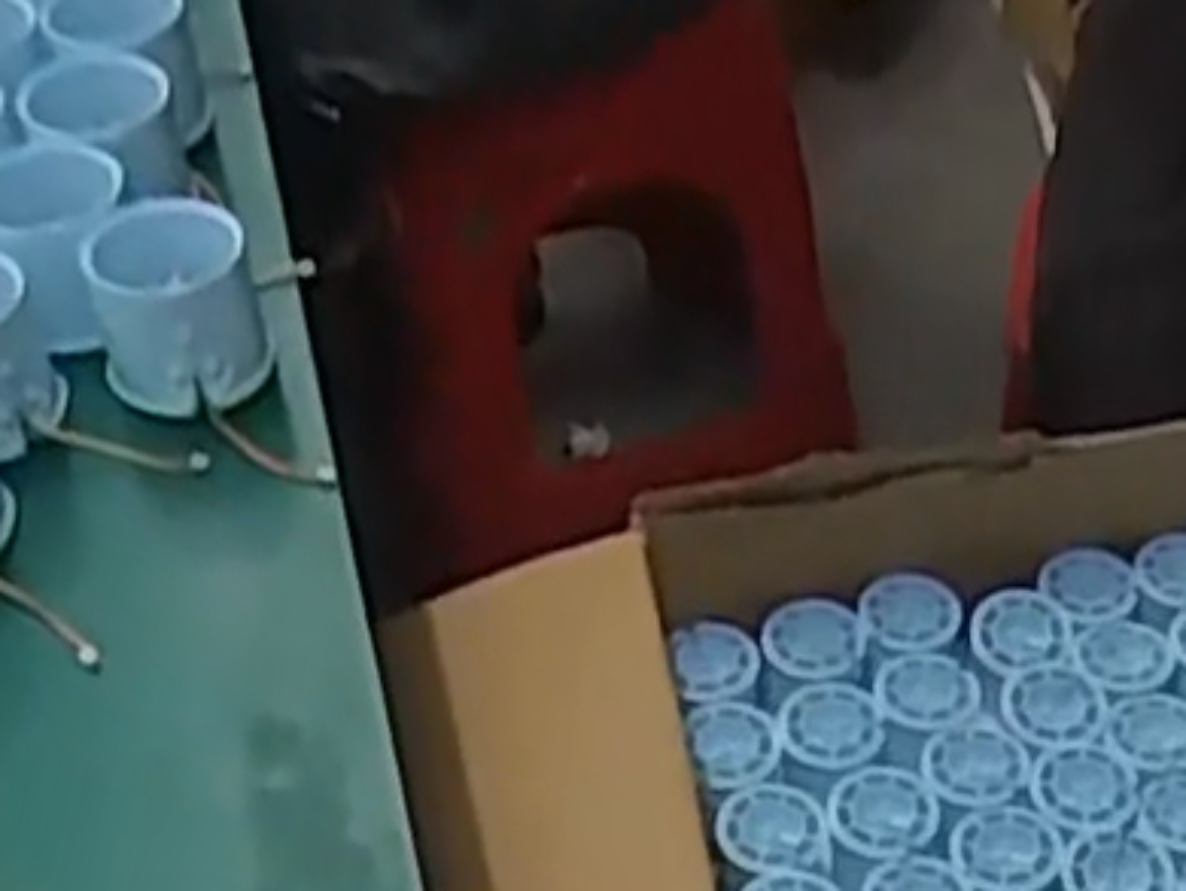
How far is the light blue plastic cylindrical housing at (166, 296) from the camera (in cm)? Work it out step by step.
Edge pixels: (144, 200), (196, 418)
Physical span ≈ 7.6 cm
Span in the image = √((196 - 144)² + (418 - 200)²) = 224 px
Focal length ≈ 2110 px
Distance from the camera = focal length · physical span / span in the image = 2110 · 7.6 / 224 = 71.6 cm
